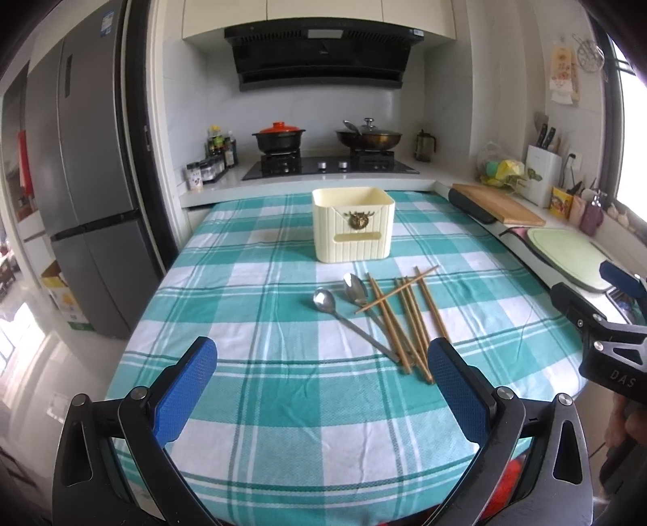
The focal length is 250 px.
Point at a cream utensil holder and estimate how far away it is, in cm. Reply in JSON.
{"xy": [351, 219], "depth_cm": 47.1}
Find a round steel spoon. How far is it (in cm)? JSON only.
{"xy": [324, 300], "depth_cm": 40.4}
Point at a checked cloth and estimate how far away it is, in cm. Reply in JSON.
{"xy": [306, 426], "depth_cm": 24.5}
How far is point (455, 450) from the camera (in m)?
0.195
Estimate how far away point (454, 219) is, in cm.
71.9
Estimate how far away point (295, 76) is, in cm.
100.9
